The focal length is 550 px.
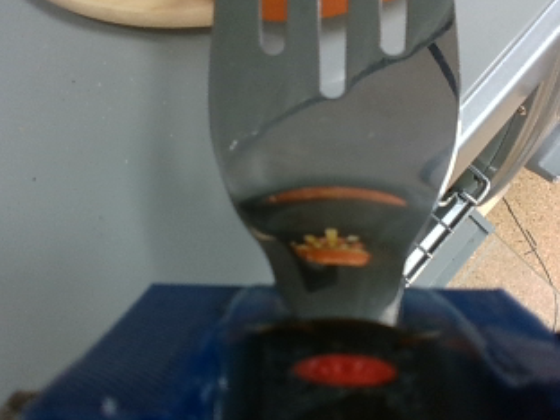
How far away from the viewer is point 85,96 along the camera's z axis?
0.592ft

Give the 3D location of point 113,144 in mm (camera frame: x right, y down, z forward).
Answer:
(-53, -21, 177)

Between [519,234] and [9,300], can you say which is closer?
[9,300]

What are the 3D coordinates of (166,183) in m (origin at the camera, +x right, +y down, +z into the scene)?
(-0.036, -0.008, 0.174)

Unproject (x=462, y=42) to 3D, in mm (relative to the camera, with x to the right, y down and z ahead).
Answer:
(61, -57, 185)

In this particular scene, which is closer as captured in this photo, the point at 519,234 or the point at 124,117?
the point at 124,117

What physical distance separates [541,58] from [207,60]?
0.381 ft

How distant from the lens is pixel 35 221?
0.17 metres

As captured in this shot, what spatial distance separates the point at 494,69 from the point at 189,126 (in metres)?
0.10

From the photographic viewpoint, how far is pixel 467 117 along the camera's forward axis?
0.601 feet

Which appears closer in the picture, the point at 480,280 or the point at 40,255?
the point at 40,255

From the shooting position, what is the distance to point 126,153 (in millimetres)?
176

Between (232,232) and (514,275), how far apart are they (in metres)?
0.32

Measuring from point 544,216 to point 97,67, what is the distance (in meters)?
0.37

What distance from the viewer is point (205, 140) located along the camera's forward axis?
177 mm

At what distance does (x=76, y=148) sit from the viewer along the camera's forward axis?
0.18 meters

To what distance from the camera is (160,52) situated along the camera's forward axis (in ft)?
0.60

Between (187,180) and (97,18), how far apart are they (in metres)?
0.06

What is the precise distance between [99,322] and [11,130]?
0.07m

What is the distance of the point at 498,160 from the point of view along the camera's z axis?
28.4 cm

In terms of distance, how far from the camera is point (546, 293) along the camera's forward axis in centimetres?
41.4
